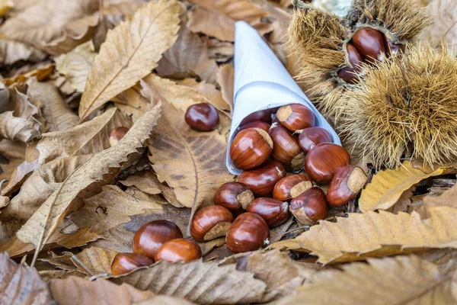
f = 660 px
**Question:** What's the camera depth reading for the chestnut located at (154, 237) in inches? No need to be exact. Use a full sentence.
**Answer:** The chestnut located at (154, 237) is at a depth of 15 inches.

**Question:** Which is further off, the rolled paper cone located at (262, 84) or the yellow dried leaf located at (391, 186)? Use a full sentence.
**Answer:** From the camera's viewpoint, the farther of the rolled paper cone located at (262, 84) and the yellow dried leaf located at (391, 186) is the rolled paper cone.

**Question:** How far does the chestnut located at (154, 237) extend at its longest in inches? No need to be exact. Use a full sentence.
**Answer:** The length of the chestnut located at (154, 237) is about 1 inch.

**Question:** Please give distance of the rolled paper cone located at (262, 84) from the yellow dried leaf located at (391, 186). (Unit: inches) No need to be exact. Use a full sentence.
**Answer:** The distance of the rolled paper cone located at (262, 84) from the yellow dried leaf located at (391, 186) is about 5 inches.

